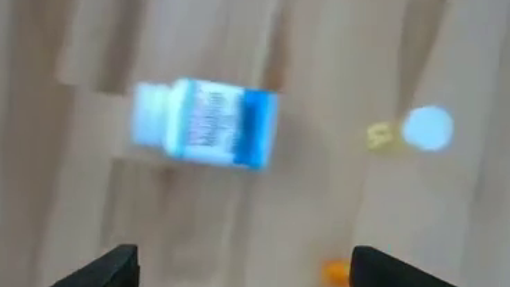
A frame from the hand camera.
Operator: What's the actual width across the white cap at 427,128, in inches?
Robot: 1.2 inches wide.
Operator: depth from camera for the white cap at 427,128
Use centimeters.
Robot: The camera is 26.3 centimeters from the white cap at 427,128.
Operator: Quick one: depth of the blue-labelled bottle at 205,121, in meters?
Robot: Its depth is about 0.267 meters.
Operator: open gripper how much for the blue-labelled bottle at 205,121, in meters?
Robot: Roughly 0.049 meters.
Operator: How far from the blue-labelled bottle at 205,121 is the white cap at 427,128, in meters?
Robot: Close to 0.130 meters.
